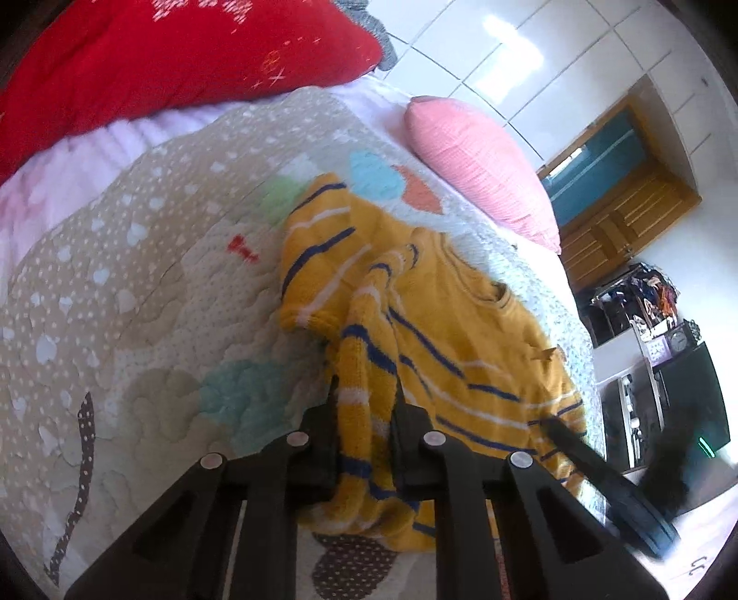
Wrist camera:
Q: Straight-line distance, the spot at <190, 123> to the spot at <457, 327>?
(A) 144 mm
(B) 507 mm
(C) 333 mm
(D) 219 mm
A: (C) 333 mm
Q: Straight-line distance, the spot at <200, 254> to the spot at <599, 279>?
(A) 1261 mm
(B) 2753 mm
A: (B) 2753 mm
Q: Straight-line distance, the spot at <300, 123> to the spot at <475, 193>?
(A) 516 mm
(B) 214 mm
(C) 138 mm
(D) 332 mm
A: (D) 332 mm
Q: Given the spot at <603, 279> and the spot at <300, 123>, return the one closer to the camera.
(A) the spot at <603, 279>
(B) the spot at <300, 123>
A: (B) the spot at <300, 123>
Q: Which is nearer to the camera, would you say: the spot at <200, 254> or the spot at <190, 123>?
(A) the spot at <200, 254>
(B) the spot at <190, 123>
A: (A) the spot at <200, 254>
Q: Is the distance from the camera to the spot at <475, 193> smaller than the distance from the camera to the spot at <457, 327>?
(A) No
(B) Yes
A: (A) No
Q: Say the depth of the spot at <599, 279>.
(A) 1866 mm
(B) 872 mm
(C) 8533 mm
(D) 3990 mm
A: (A) 1866 mm
